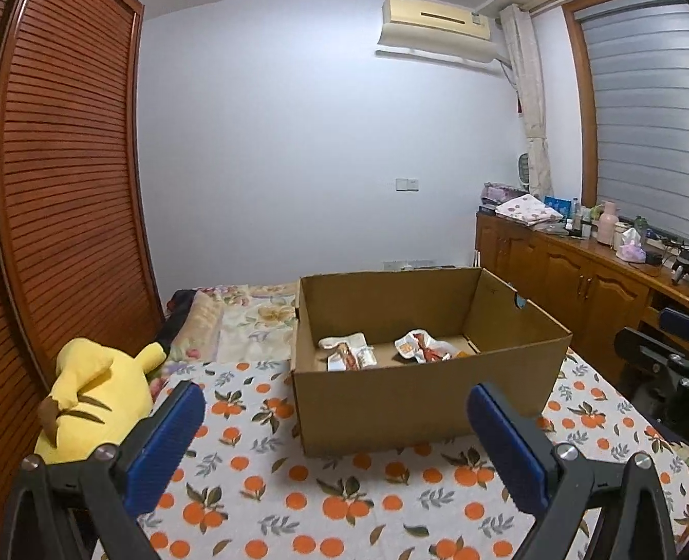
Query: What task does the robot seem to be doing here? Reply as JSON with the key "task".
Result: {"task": "handling packaged items in an open container"}
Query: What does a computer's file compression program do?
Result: It shrinks files so that they take up less storage space.
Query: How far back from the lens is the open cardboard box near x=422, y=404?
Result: 1 foot
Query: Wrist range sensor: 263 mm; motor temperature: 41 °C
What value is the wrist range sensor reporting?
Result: The wrist range sensor is reporting 263 mm.
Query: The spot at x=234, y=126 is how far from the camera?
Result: 6 feet
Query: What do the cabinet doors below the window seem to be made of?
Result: Brown wood
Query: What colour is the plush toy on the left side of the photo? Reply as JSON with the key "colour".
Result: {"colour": "yellow"}
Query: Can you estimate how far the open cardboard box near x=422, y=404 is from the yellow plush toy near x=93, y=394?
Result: 2 feet
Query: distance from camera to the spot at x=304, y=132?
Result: 6 feet
